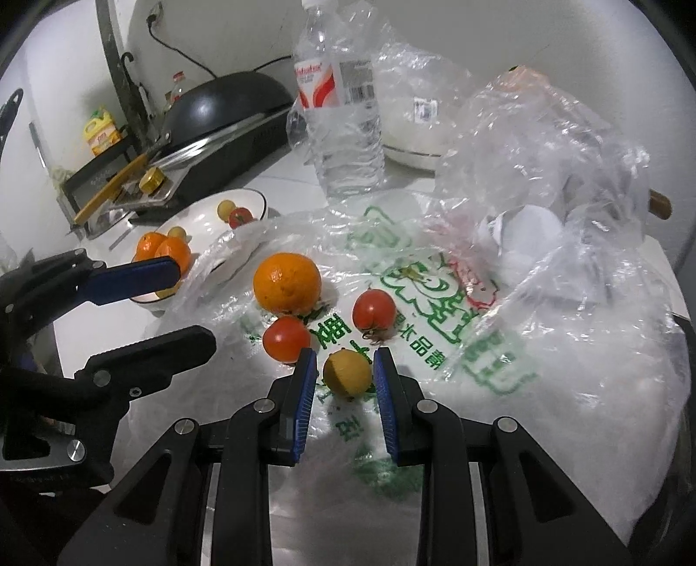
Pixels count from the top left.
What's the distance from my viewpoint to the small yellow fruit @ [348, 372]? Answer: 13.0 centimeters
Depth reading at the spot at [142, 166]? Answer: 35.6 centimeters
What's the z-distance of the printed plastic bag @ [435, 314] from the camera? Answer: 16.6 centimeters
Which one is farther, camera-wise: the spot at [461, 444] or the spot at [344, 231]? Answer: the spot at [344, 231]
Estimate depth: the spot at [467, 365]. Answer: 13.7 centimeters
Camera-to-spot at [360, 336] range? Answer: 16.6 centimeters
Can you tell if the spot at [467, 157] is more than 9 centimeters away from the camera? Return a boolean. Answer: true
